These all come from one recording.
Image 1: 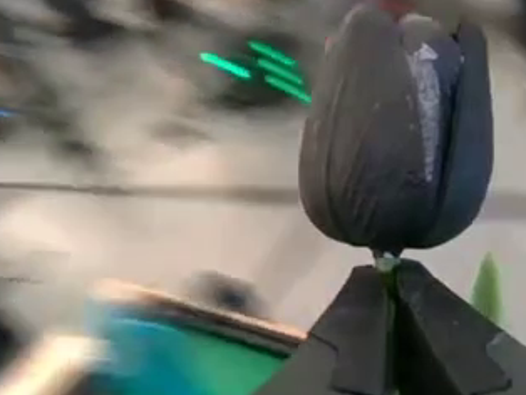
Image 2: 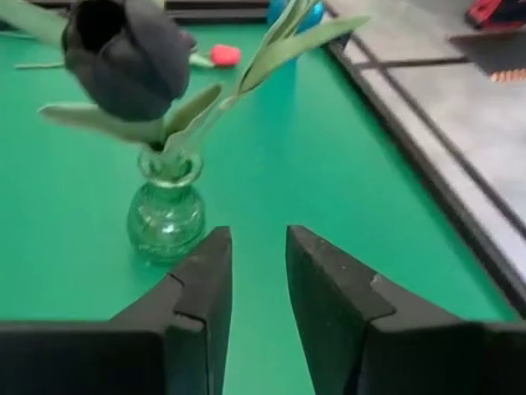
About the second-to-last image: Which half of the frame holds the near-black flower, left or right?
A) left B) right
B

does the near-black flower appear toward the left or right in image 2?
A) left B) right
A

